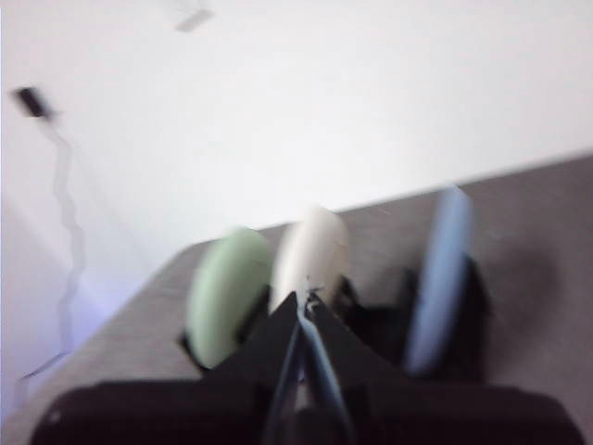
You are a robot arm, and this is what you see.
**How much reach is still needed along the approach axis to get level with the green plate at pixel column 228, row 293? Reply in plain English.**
Counting only the direction the gripper points, the green plate at pixel column 228, row 293 is ahead of the jaw tips by 35.6 cm.

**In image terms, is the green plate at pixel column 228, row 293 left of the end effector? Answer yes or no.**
yes

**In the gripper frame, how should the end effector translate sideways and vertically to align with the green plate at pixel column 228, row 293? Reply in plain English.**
The sideways and vertical offset from the gripper's axis to the green plate at pixel column 228, row 293 is 9.7 cm left and 21.1 cm down.

